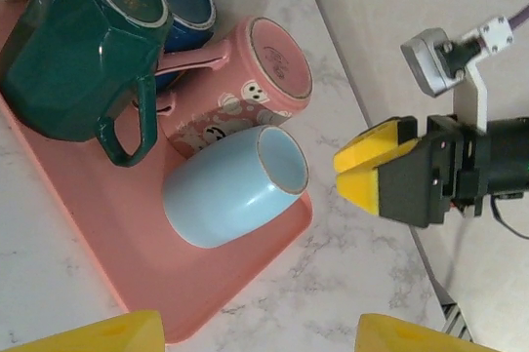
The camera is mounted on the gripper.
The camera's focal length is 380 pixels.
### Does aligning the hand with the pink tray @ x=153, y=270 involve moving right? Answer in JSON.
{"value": false}

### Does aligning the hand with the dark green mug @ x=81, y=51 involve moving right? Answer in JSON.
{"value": false}

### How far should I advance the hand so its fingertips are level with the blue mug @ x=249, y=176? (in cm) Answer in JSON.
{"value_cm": 18.1}

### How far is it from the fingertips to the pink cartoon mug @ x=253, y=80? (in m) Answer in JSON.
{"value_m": 0.219}

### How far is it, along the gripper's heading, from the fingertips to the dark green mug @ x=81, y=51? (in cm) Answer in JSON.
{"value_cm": 16.1}

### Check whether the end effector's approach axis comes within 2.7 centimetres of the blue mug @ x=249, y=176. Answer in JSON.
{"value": false}

